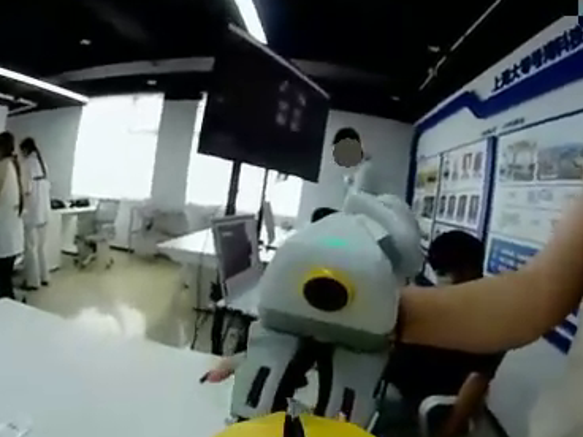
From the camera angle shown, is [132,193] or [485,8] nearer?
[485,8]

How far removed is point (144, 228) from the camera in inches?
184.26

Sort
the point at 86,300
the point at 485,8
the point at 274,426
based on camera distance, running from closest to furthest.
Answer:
the point at 274,426 → the point at 485,8 → the point at 86,300

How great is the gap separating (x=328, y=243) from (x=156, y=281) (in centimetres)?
413.3

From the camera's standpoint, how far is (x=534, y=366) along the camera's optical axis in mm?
1418

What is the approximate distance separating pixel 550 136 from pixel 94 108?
239.82 inches

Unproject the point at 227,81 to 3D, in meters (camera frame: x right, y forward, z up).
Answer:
(-0.160, 0.790, 0.350)

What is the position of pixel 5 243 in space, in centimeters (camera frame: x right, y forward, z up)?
(-188.5, 160.9, -9.0)

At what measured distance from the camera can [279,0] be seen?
2379mm

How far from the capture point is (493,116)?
7.230ft

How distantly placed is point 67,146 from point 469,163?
5941 millimetres

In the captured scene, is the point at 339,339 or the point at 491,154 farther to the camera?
the point at 491,154

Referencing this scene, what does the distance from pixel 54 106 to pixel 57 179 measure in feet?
4.810

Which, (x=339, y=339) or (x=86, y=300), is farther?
(x=86, y=300)

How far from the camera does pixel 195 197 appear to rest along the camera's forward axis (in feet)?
16.018

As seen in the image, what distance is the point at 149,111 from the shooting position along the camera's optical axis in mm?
4882

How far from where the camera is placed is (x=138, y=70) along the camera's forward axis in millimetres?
3857

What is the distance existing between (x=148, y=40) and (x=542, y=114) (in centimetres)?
386.3

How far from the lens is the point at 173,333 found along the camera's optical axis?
8.354ft

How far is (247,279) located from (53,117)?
6.030 m

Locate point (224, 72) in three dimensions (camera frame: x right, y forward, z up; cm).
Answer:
(-16.5, 77.0, 36.9)

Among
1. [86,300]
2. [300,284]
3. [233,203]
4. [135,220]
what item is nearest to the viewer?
[300,284]

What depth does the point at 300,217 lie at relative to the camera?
185.56 inches
